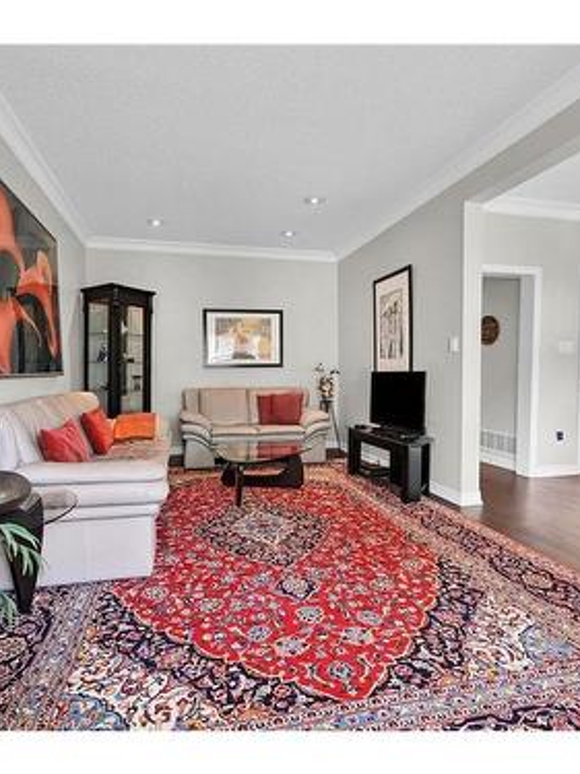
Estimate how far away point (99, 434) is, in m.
3.432
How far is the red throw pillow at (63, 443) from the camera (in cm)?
254.7
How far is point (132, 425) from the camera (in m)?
4.086
